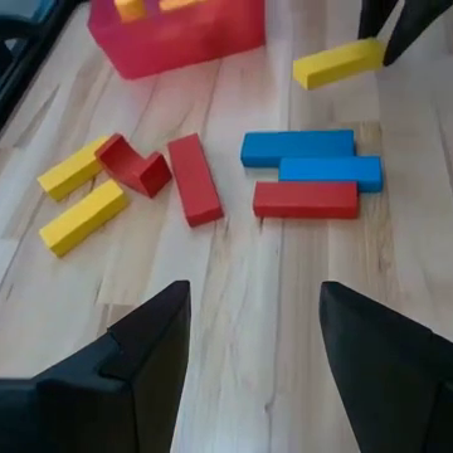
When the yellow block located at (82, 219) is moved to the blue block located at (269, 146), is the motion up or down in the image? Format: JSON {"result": "up"}
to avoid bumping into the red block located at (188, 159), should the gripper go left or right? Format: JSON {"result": "right"}
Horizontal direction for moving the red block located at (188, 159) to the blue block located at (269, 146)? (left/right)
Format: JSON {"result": "right"}
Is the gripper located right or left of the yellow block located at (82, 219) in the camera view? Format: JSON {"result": "right"}
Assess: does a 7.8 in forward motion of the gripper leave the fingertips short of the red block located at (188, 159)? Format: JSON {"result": true}
